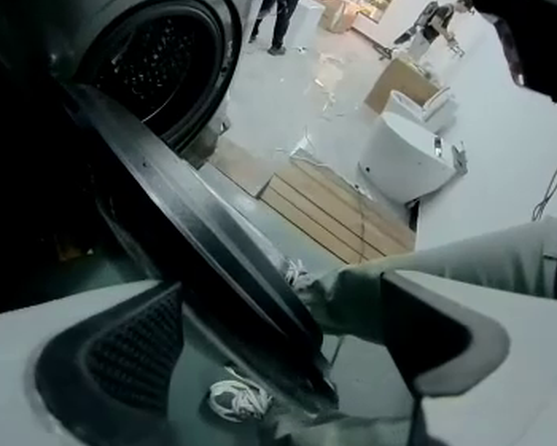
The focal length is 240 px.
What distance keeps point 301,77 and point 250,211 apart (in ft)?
6.39

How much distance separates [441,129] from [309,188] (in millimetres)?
1646

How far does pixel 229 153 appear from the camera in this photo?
1.03 m

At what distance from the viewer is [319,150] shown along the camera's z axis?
1721mm

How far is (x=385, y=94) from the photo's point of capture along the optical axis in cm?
220.0

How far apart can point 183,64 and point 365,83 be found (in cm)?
300.4

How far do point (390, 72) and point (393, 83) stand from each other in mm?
126

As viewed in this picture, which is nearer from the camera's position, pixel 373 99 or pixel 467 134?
pixel 467 134

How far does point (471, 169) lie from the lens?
1313 millimetres

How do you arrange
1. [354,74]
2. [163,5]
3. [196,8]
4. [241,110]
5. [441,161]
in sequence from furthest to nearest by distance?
1. [354,74]
2. [241,110]
3. [441,161]
4. [196,8]
5. [163,5]

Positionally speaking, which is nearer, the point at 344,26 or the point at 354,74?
the point at 354,74

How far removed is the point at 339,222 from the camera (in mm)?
1257

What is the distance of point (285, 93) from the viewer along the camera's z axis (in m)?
1.95

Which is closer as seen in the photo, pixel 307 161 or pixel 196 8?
pixel 196 8

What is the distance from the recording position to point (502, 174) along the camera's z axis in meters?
1.03

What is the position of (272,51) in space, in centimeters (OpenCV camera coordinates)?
(-7.2, -187.8, 221.6)

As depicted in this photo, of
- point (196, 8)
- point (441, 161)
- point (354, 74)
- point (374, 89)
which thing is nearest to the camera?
point (196, 8)

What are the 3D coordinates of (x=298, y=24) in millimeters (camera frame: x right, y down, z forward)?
(242, -2398, 2285)

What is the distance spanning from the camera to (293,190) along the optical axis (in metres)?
1.21

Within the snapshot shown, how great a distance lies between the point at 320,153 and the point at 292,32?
1956mm

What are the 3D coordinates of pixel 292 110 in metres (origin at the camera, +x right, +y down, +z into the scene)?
(0.113, -0.932, 1.852)

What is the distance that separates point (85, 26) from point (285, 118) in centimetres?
170.6

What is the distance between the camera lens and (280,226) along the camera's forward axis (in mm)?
999
